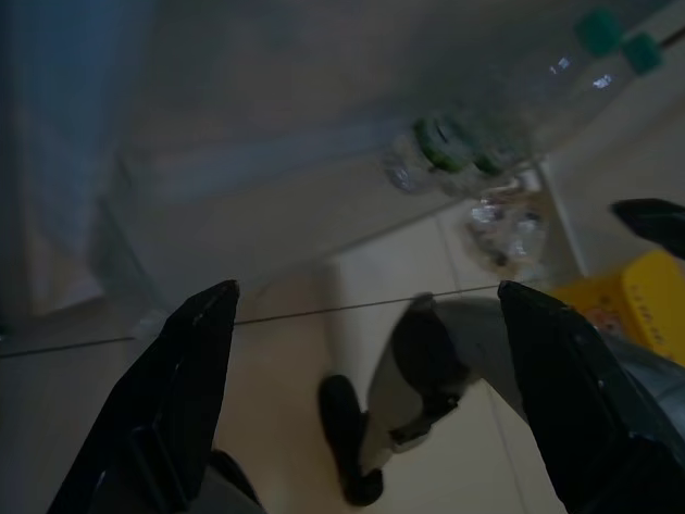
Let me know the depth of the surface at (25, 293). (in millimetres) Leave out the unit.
336
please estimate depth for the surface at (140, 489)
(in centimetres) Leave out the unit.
6.7
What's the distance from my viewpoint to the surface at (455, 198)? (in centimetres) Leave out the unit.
39.4
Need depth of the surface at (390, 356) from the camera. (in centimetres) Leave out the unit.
42.3
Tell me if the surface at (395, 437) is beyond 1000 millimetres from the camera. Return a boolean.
False
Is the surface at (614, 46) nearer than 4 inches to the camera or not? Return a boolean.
False
